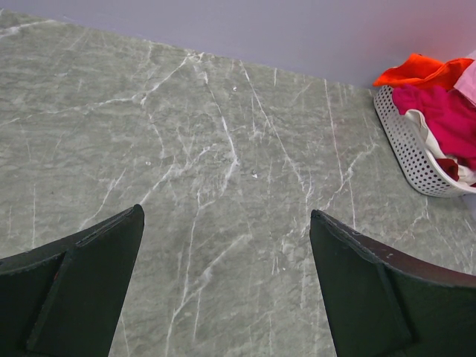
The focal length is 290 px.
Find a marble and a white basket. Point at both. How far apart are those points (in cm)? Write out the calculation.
Marble: pixel (227, 146), depth ≈ 50.5 cm
White basket: pixel (425, 175), depth ≈ 62.2 cm
Gap in the image plane ≈ 42.7 cm
Depth gap = 62.2 - 50.5 = 11.7 cm
Distance = sqrt(gap in the image plane^2 + depth gap^2) = sqrt(42.7^2 + 11.7^2) = 44.3 cm
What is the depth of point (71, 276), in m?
0.086
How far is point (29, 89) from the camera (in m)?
0.409
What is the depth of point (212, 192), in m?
0.451
